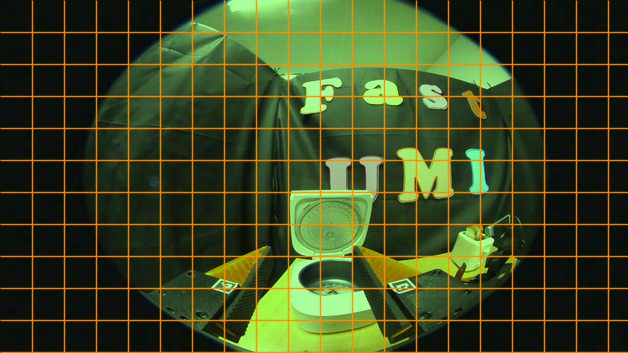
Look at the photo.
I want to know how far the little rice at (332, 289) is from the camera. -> The range from the camera to the little rice at (332, 289) is 38.2 centimeters.
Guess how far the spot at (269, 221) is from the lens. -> The spot at (269, 221) appears at a camera distance of 77.3 centimeters.
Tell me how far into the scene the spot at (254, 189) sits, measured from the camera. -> The distance from the camera to the spot at (254, 189) is 71.9 centimeters.
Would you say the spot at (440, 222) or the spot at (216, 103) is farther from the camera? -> Checking the spot at (440, 222) against the spot at (216, 103), the farther from the camera turns out to be the spot at (440, 222).
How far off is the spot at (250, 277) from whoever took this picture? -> The z-distance from the camera to the spot at (250, 277) is 8.3 centimeters.
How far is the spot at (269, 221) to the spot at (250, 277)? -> The spot at (269, 221) and the spot at (250, 277) are 73.7 centimeters apart.
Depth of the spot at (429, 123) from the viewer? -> Looking through the camera, the spot at (429, 123) is about 60.7 centimeters away.
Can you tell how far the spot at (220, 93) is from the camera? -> The camera is separated from the spot at (220, 93) by 44.9 centimeters.
